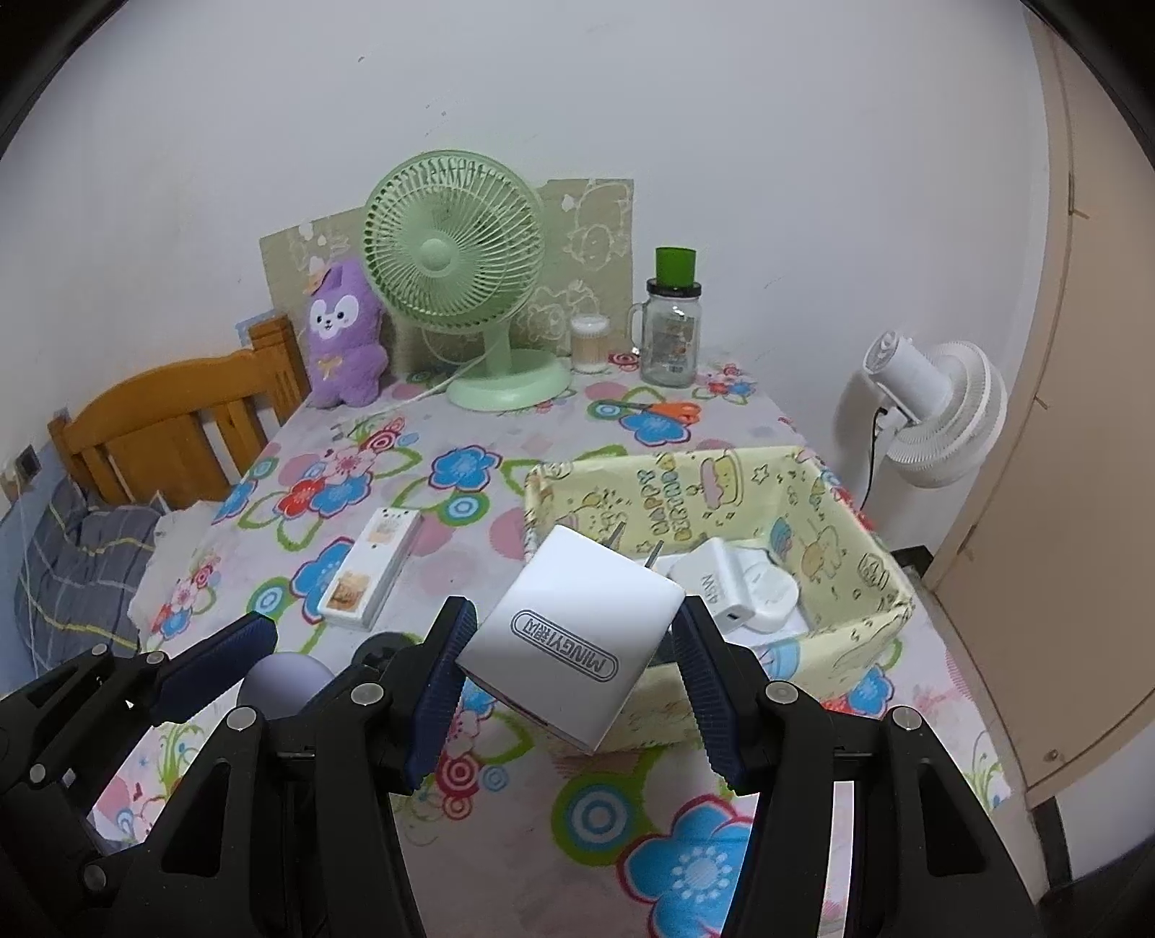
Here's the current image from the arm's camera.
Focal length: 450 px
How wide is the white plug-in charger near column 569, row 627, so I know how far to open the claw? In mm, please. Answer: ~37 millimeters
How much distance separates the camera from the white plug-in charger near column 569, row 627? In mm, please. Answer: ~99 millimeters
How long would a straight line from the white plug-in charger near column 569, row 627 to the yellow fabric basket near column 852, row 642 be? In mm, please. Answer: ~156 millimeters
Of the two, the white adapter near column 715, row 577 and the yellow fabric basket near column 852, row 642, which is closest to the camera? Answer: the yellow fabric basket
